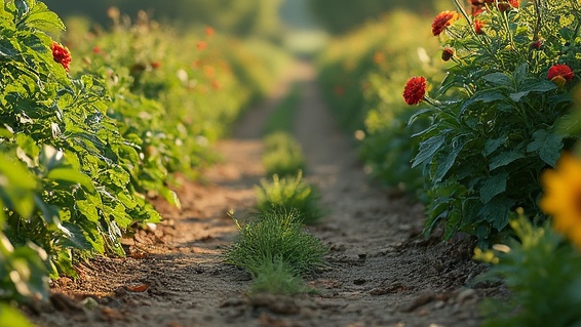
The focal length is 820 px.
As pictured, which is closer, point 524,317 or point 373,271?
point 524,317

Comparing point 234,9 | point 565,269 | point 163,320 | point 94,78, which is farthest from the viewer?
point 234,9

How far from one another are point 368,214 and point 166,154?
184 cm

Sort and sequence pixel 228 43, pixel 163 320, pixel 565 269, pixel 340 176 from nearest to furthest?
pixel 565 269 → pixel 163 320 → pixel 340 176 → pixel 228 43

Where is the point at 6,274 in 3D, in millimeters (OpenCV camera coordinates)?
(-1063, 415, 3046)

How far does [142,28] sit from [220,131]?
4.08 m

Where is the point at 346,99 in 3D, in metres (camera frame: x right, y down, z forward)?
(1.06, -1.21, 15.67)

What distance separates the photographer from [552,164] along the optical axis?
4131 millimetres

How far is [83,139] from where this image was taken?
430 centimetres

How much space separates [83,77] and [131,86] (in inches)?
137

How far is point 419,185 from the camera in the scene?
6.72 metres

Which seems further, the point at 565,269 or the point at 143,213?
the point at 143,213

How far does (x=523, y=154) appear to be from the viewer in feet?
14.2

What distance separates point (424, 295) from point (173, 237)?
2439 millimetres

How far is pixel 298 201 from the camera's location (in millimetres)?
6396

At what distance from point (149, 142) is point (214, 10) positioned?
42.4 m

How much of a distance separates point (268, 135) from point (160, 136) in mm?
6812

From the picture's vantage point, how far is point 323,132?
50.7 feet

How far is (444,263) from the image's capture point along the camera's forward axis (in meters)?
4.82

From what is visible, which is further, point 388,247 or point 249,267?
point 388,247

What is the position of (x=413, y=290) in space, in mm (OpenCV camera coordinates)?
(669, 695, 4516)

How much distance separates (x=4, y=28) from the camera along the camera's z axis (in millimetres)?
4116

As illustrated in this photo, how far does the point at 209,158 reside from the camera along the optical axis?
31.4ft
